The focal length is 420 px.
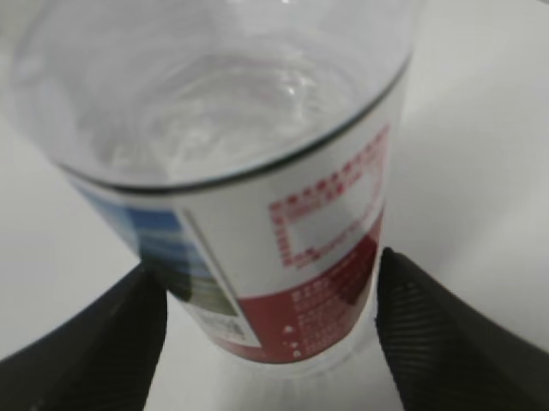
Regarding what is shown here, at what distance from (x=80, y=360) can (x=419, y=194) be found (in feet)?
0.497

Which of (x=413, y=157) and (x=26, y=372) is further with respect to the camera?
(x=413, y=157)

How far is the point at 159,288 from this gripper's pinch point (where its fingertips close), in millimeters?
31

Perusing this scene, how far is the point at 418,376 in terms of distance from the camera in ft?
0.302

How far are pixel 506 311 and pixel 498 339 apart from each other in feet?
0.283

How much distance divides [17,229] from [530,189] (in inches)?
9.00

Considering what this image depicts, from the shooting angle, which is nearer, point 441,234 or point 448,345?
point 448,345

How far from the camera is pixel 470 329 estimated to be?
0.080m

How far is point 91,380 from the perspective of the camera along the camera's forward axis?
0.072 m

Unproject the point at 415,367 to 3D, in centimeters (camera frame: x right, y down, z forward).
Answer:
(3.0, 3.9, 9.3)

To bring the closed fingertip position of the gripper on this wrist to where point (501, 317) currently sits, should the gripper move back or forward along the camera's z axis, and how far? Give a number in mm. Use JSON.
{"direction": "forward", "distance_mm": 28}

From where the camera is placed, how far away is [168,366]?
0.504ft

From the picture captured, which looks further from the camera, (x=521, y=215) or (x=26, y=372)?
(x=521, y=215)

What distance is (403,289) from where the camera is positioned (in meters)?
0.098

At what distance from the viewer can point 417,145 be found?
0.657 ft

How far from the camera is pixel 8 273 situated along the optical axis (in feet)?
0.602

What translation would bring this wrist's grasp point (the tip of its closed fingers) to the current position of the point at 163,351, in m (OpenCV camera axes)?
(-0.041, 0.034, 0.036)

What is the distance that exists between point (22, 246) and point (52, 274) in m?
0.025

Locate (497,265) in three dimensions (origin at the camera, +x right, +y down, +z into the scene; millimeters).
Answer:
(84, 29, 160)

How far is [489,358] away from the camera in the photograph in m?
0.070

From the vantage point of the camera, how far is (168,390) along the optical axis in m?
0.148

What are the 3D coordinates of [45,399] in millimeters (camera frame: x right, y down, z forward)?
(-33, 30, 60)

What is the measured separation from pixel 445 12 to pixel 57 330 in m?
0.261

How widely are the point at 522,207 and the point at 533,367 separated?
0.412ft

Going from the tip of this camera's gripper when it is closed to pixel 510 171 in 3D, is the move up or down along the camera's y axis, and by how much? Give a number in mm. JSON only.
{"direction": "up", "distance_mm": 34}
